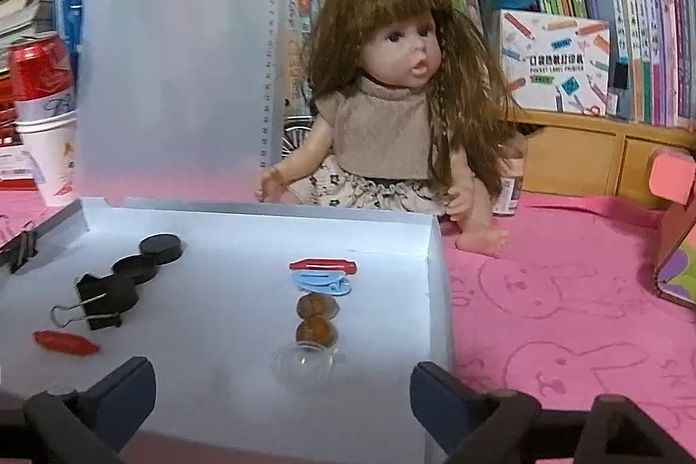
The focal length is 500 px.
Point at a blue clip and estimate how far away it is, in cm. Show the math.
Position in the image: (331, 283)
Edge pixels: (294, 282), (350, 283)
Size in the image = √((350 − 294)² + (283 − 282)²) = 56 px
Actual size ≈ 3.6 cm
Distance from the camera = focal length × actual size ÷ size in the image = 500 × 3.6 ÷ 56 = 32.1 cm
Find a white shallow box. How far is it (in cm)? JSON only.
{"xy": [213, 319], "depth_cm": 29.3}
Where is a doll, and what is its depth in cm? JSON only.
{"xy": [412, 101], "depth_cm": 37.4}
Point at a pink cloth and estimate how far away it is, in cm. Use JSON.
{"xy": [563, 319], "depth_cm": 27.9}
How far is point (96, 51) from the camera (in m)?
0.457
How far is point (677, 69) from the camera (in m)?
0.379
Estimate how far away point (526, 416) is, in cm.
7.9
